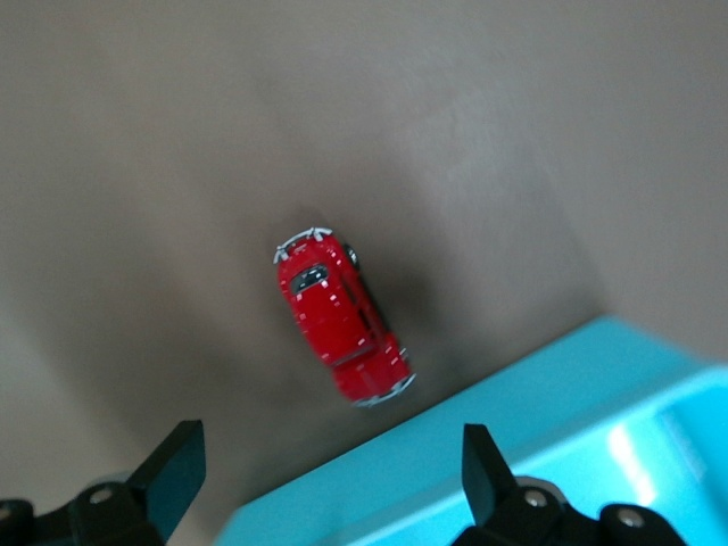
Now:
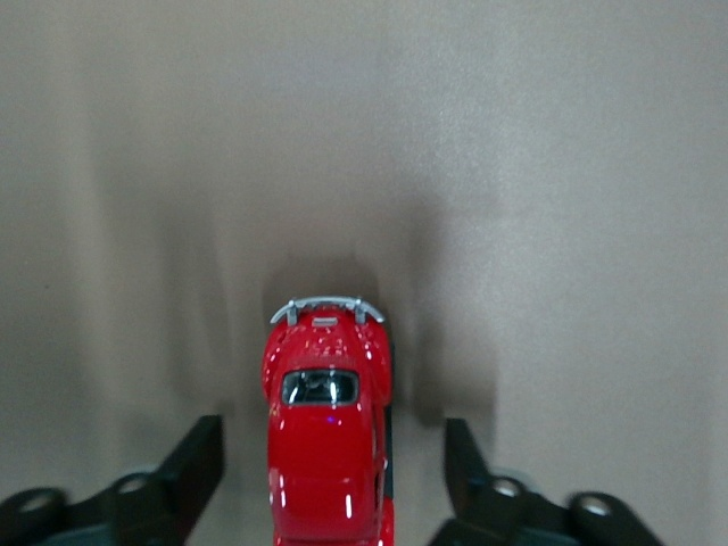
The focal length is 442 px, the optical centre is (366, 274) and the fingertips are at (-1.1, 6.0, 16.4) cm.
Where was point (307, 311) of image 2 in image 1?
[290, 247]
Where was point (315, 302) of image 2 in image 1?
[291, 241]
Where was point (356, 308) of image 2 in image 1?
[313, 233]
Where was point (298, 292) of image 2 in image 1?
[281, 241]
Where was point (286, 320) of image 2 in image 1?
[281, 257]
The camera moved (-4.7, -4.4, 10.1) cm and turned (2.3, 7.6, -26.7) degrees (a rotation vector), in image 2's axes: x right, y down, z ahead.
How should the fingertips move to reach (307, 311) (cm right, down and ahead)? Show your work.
Match in image 1: (290, 247)
Lens distortion: small
With the camera's turn undone = (290, 247) rotated by (-2.3, -7.6, 26.7) degrees = (247, 218)
Disparity in y = 218 − 311 = -93 px
Pixels from centre = 218 − 274 = -56 px
Depth = (focal length × move down − pixels from centre × move ahead) / disparity = (442 × (-4.4) − (-56) × 10.1) / (-93) = (-1944.8 − (-565.6)) / (-93) = -1379.2 / (-93) = 14.8 cm
Right of the camera = (x − centre x) × depth / focal length = (307 − 366) × 14.8 / 442 = -2.0 cm
Down from the camera = (y − centre y) × depth / focal length = (311 − 274) × 14.8 / 442 = 1.2 cm
From the fingertips = (right, down, depth) − fingertips = (-2.0, 1.2, 14.8) − (-1.1, 6.0, 16.4) = (-0.9, -4.8, -1.6) cm
Between the fingers? no
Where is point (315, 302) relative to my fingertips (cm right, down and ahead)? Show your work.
Match in image 1: (291, 241)
Lens distortion: small
With the camera's turn undone = (291, 241) rotated by (-2.3, -7.6, 26.7) degrees = (251, 213)
Disparity in y = 213 − 302 = -89 px
Pixels from centre = 213 − 274 = -61 px
Depth = (focal length × move down − pixels from centre × move ahead) / disparity = (442 × (-4.4) − (-61) × 10.1) / (-89) = (-1944.8 − (-616.1)) / (-89) = -1328.7 / (-89) = 14.9 cm
Right of the camera = (x − centre x) × depth / focal length = (315 − 366) × 14.9 / 442 = -1.7 cm
Down from the camera = (y − centre y) × depth / focal length = (302 − 274) × 14.9 / 442 = 0.9 cm
From the fingertips = (right, down, depth) − fingertips = (-1.7, 0.9, 14.9) − (-1.1, 6.0, 16.4) = (-0.6, -5.1, -1.5) cm
Between the fingers? no
